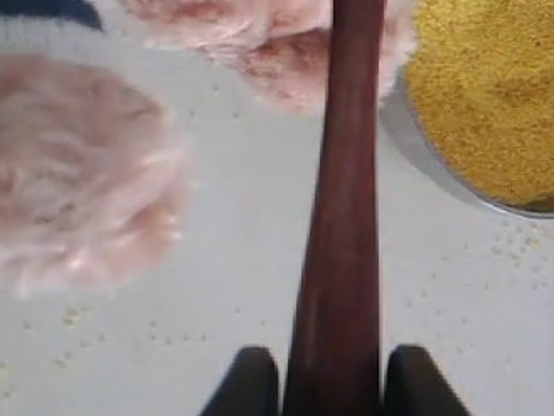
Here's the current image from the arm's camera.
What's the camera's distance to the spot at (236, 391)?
Around 101 millimeters.
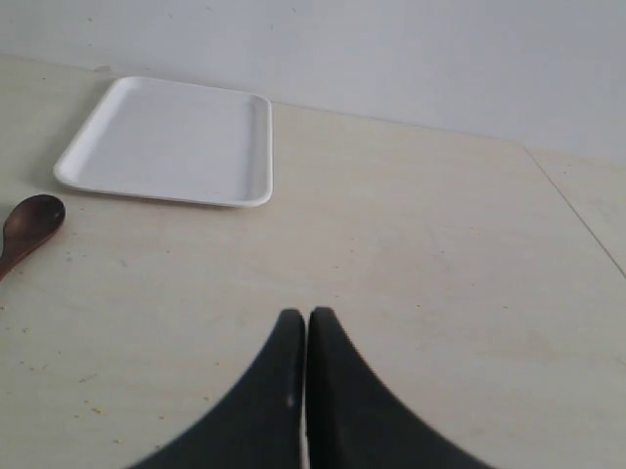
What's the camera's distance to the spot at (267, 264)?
Around 399 millimeters.
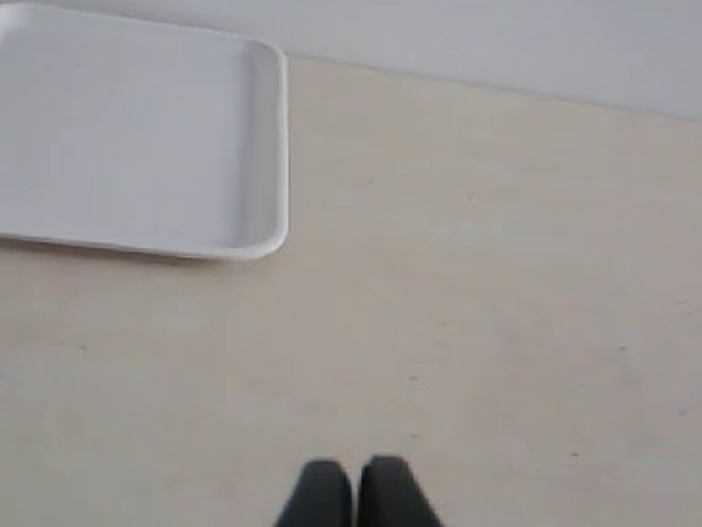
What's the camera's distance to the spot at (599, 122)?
Around 673 millimeters.
